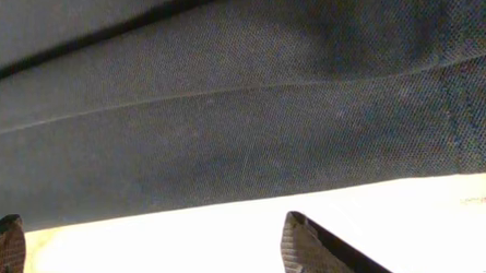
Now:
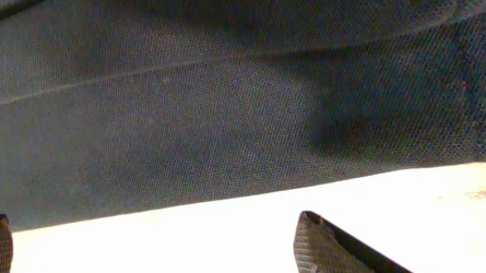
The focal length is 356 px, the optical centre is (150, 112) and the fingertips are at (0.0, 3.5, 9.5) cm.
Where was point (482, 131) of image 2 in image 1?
[461, 150]
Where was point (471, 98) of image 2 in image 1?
[453, 124]
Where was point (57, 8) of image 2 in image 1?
[124, 41]
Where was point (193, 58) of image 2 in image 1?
[234, 86]
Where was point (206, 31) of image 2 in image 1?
[244, 66]
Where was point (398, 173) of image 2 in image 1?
[398, 181]
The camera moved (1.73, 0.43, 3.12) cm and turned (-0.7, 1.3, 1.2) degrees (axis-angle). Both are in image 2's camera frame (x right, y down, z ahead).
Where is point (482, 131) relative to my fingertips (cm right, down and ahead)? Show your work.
Match in image 1: (461, 150)
Lens distortion: small
Without the rotation = (461, 150) rotated by (0.7, -1.3, -1.2) degrees = (447, 139)
Parallax in x = 447 - 482 = -35 px
Pixels from centre = 447 - 150 = 297 px
Depth = (focal length · move right - pixels from centre · move ahead) / parallax = (356 · 1.73 - 297 · 3.12) / (-35) = (615.88 - 926.64) / (-35) = -310.76 / (-35) = 8.9 cm
Right of the camera = (x - centre x) · depth / focal length = (482 - 150) · 8.9 / 356 = 8.3 cm
Down from the camera = (y - centre y) · depth / focal length = (131 - 112) · 8.9 / 356 = 0.5 cm
Offset = (right, down, depth) - fingertips = (8.3, 0.5, 8.9) - (0.0, 3.5, 9.5) = (8.3, -3.0, -0.6) cm
Between the fingers? no
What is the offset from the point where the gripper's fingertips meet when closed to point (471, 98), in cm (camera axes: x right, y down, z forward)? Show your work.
Match in image 1: (453, 124)
Lens distortion: small
Without the rotation = (453, 124) rotated by (0.7, -1.3, -1.2) degrees = (439, 113)
Parallax in x = 439 - 471 = -32 px
Pixels from centre = 439 - 150 = 289 px
Depth = (focal length · move right - pixels from centre · move ahead) / parallax = (356 · 1.73 - 289 · 3.12) / (-32) = (615.88 - 901.68) / (-32) = -285.8 / (-32) = 8.9 cm
Right of the camera = (x - centre x) · depth / focal length = (471 - 150) · 8.9 / 356 = 8.0 cm
Down from the camera = (y - centre y) · depth / focal length = (98 - 112) · 8.9 / 356 = -0.4 cm
Offset = (right, down, depth) - fingertips = (8.0, -0.4, 8.9) - (0.0, 3.5, 9.5) = (8.0, -3.9, -0.6) cm
Between the fingers? no
